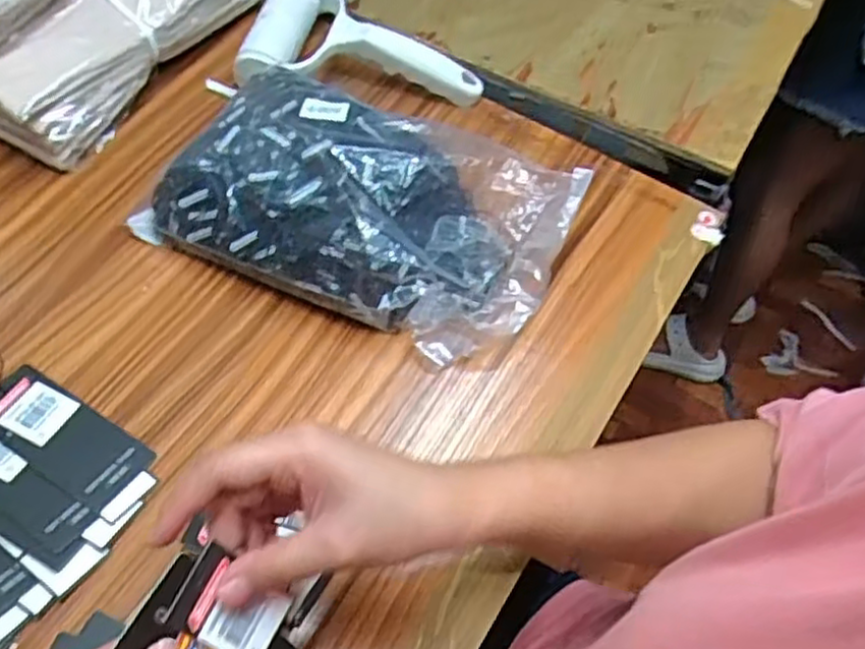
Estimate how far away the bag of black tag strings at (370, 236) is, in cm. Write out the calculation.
Endpoints: (180, 152), (542, 300)
Actual size ≈ 26.5 cm
Size in the image = √((542 − 180)² + (300 − 152)²) = 391 px
Focal length ≈ 720 px
Distance from the camera = focal length × actual size ÷ size in the image = 720 × 26.5 ÷ 391 = 48.8 cm
